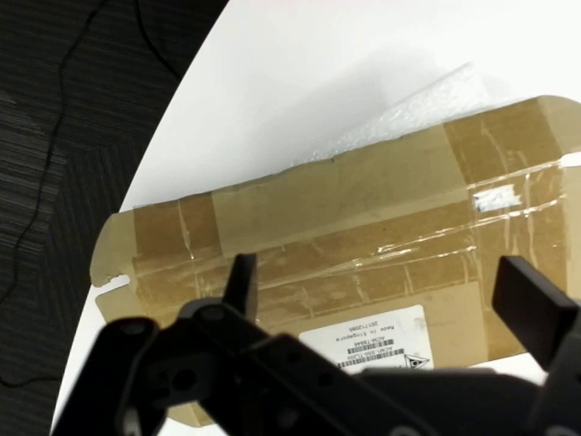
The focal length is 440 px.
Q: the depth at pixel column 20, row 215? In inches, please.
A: around 45.8 in
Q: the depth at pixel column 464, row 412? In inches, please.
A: around 3.3 in
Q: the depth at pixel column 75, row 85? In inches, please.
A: around 45.1 in
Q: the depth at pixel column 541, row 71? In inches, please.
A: around 12.8 in
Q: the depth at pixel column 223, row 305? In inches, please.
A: around 4.7 in
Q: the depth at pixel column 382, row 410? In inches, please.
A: around 2.9 in
